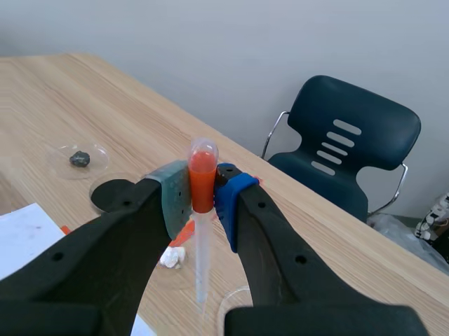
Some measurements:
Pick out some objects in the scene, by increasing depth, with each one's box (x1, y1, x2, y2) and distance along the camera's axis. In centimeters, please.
white paper sheet: [0, 204, 156, 336]; 33.6 cm
clear petri dish: [216, 286, 253, 336]; 34.1 cm
white crumpled clump: [159, 246, 186, 269]; 34.7 cm
black round disc: [91, 179, 135, 212]; 40.8 cm
clear petri dish: [89, 172, 140, 213]; 41.6 cm
clear petri dish: [48, 143, 109, 180]; 43.9 cm
dark gray rock: [69, 150, 91, 167]; 43.9 cm
dark green chair: [262, 76, 421, 222]; 105.5 cm
clear plastic bag: [368, 214, 449, 275]; 153.2 cm

